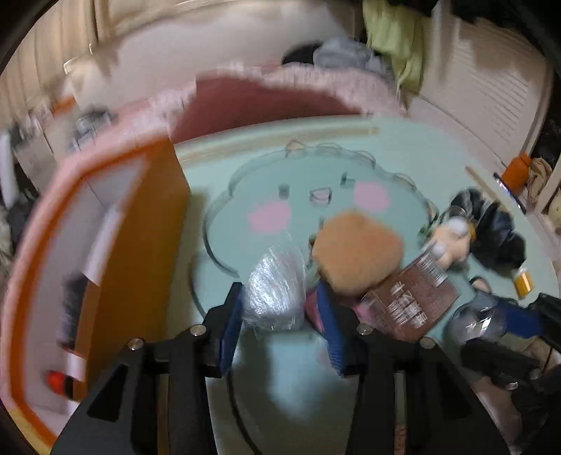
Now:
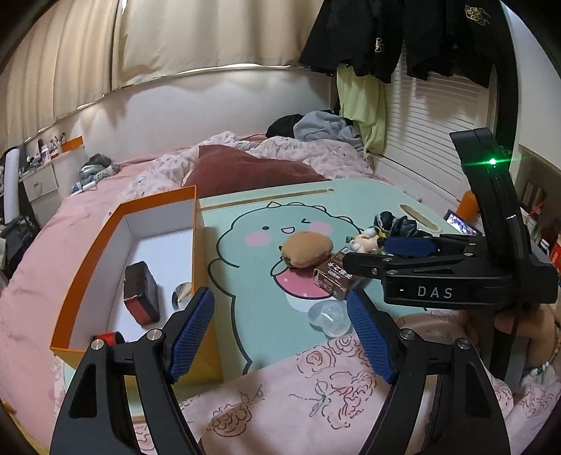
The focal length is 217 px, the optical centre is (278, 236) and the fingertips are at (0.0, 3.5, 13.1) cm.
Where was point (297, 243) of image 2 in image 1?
[342, 245]
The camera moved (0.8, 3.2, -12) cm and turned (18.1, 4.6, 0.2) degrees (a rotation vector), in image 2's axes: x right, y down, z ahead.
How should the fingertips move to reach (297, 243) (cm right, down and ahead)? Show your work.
Match in image 1: (342, 245)
Lens distortion: small
Without the rotation = (342, 245) rotated by (-18.1, -4.6, -0.2) degrees = (327, 316)
Parallax in y = 316 - 243 = 73 px
Pixels from centre = 316 - 236 = 80 px
Depth = (focal length · move down - pixels from centre · move ahead) / parallax = (217 · 3.2 - 80 · (-12)) / 73 = (694.4 - (-960)) / 73 = 1654.4 / 73 = 22.7 cm
Right of the camera = (x - centre x) · depth / focal length = (297 - 278) · 22.7 / 217 = 2.0 cm
Down from the camera = (y - centre y) · depth / focal length = (243 - 236) · 22.7 / 217 = 0.7 cm
Offset = (right, down, depth) - fingertips = (2.0, 0.7, 22.7) - (0.0, 3.5, 13.1) = (2.0, -2.8, 9.6) cm
Between the fingers? no
